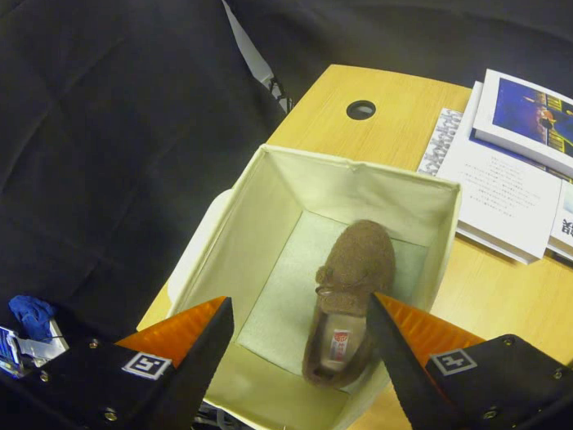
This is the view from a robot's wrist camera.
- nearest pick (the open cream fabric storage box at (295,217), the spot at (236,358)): The spot at (236,358)
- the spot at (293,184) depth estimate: 31.5 centimetres
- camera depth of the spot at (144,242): 75.7 centimetres
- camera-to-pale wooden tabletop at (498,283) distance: 25.2 centimetres
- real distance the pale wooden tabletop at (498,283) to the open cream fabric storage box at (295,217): 29.9 centimetres
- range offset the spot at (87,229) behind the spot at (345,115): 11.5 centimetres
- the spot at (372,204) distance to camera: 26.9 centimetres
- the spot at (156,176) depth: 69.1 centimetres
